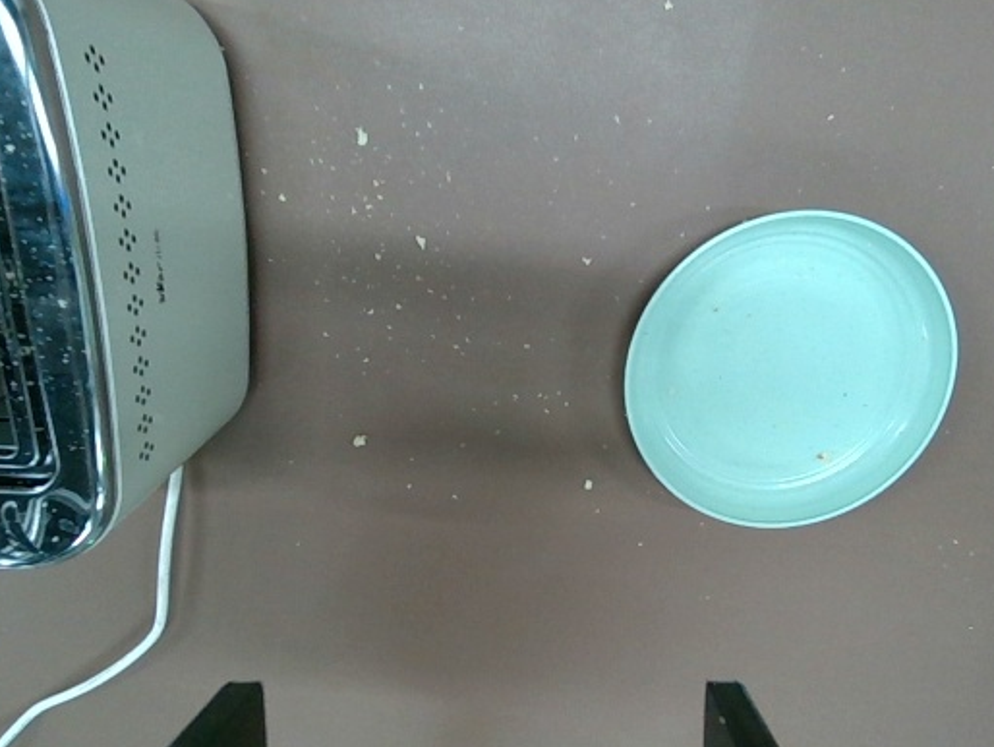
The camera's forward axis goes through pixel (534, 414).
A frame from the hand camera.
### How would the fingertips need to move, in millimeters along the camera axes x right, y up, z forward, to reach the toaster? Give x, y, z.
-154, 121, 104

